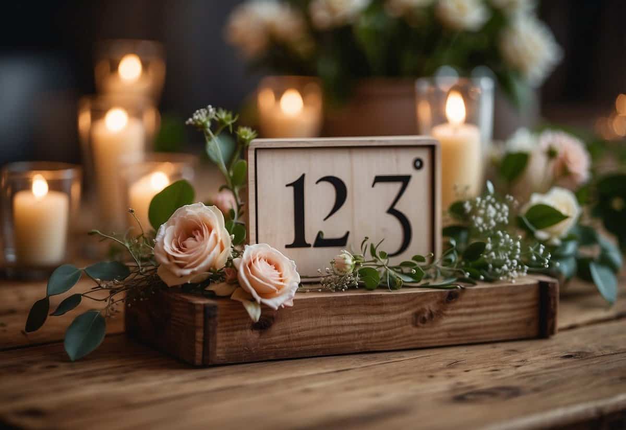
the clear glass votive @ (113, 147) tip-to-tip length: 15 cm.
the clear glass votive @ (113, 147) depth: 122 cm.
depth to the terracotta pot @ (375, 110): 131 cm.
